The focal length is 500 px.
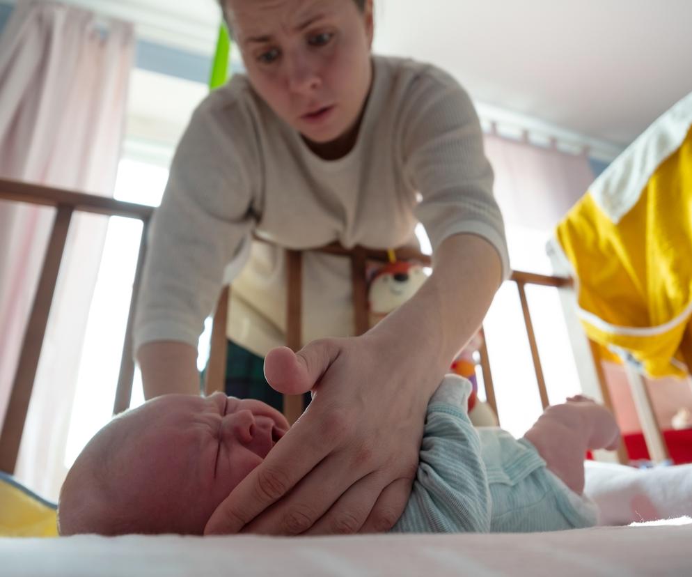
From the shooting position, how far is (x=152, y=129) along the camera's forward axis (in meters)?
2.19

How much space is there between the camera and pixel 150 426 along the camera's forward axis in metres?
0.45

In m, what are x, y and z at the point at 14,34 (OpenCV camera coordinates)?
(-1.09, -0.84, 1.66)

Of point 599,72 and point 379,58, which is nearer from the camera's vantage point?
point 379,58

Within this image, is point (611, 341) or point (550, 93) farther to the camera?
point (550, 93)

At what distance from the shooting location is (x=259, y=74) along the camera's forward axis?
0.76 m

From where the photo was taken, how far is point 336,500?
0.34 meters

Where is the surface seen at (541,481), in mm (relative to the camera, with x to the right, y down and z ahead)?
(185, 182, 474)

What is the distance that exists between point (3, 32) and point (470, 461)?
2.03 meters

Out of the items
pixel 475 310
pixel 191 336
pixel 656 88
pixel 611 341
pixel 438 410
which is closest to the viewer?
pixel 438 410

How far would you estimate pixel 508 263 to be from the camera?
65cm

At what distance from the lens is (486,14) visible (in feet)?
6.49

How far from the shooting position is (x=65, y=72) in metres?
1.71

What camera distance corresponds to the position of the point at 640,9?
6.18ft

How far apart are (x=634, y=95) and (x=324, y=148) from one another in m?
2.06

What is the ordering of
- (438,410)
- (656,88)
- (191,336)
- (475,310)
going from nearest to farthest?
(438,410) → (475,310) → (191,336) → (656,88)

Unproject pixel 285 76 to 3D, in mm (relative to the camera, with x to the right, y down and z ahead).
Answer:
(-89, -308, 731)

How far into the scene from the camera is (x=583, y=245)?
1.31 m

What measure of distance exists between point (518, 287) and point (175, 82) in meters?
1.61

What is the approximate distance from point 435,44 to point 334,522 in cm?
218

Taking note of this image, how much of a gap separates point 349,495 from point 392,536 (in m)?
0.11

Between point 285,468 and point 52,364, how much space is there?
131cm

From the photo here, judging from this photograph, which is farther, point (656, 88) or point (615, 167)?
point (656, 88)
